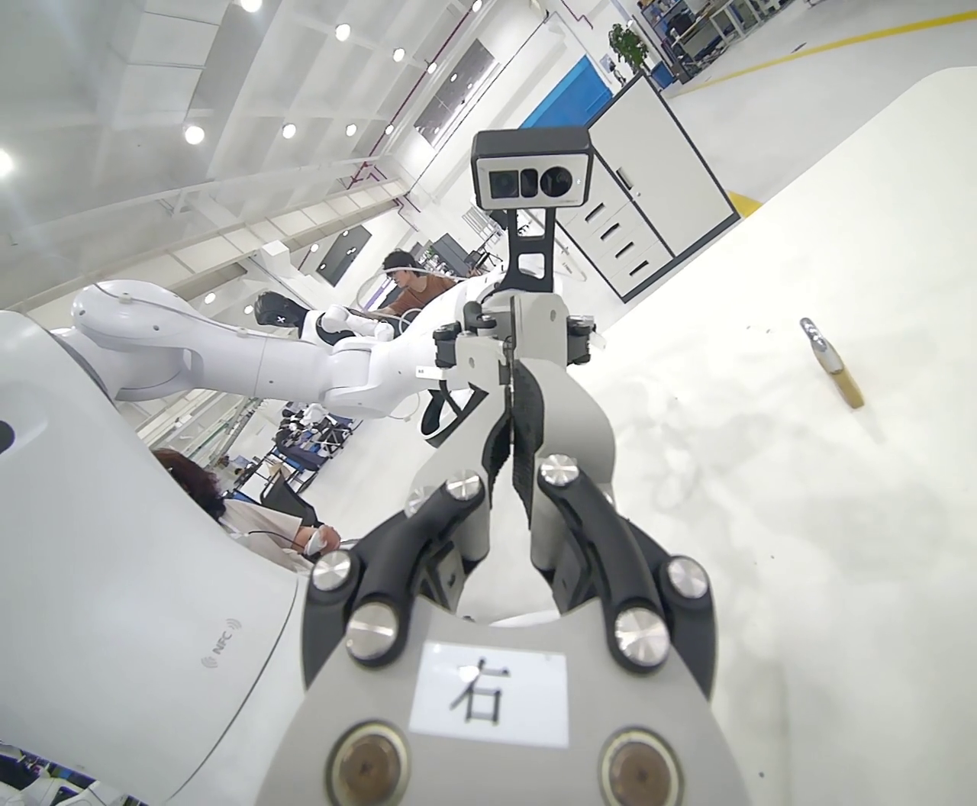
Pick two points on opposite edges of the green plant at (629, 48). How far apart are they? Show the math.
Physical size ≈ 60.3 cm
Opposite edges: (611, 30), (643, 62)
Size in the image = √((643 − 611)² + (62 − 30)²) = 45 px
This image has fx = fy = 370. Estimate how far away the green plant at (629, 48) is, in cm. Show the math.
Distance = focal length × physical size / size in the image = 370 × 60.3 / 45 = 495.8 cm
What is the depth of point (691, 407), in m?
0.34
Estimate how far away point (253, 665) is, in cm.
28.6
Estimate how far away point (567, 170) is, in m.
0.20
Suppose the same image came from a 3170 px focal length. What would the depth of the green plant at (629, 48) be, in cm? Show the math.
Distance = focal length × physical size / size in the image = 3170 × 60.3 / 45 = 4247.8 cm
